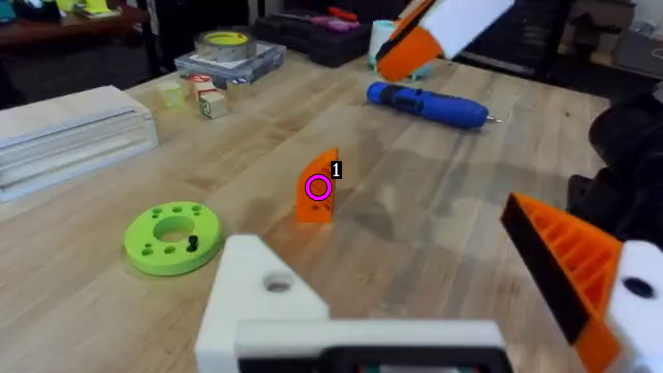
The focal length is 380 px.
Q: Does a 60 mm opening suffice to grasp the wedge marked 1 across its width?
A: Yes
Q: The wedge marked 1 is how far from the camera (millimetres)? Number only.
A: 399
